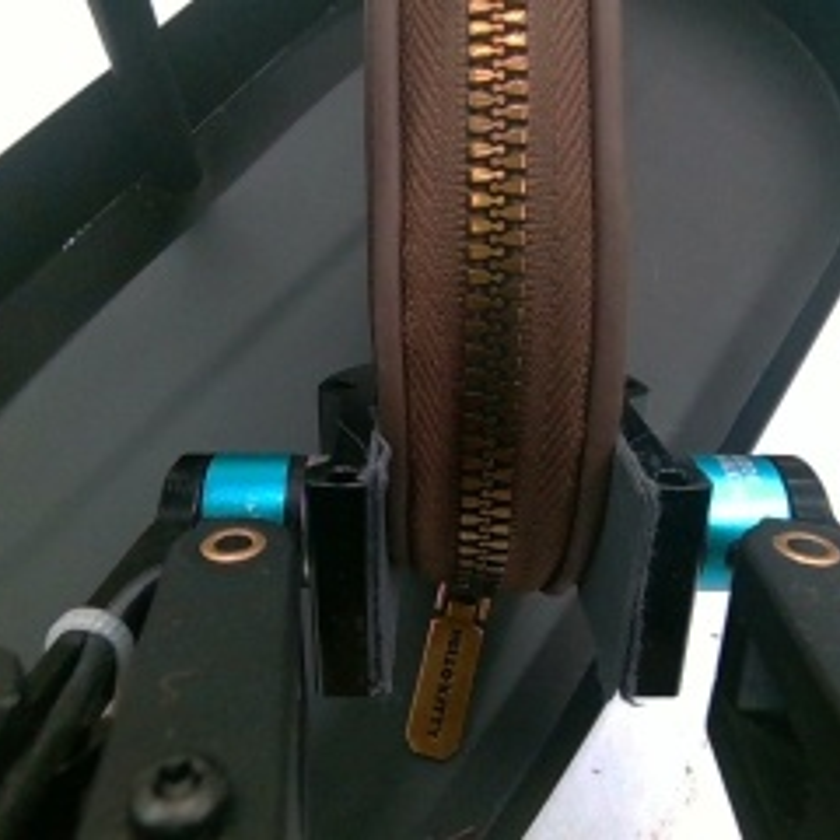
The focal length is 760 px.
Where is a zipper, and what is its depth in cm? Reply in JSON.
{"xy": [495, 243], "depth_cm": 7.9}
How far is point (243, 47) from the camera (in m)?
0.195
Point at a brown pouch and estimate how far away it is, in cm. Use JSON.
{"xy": [495, 71], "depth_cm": 7.3}
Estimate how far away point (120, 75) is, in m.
0.160
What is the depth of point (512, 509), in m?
0.091
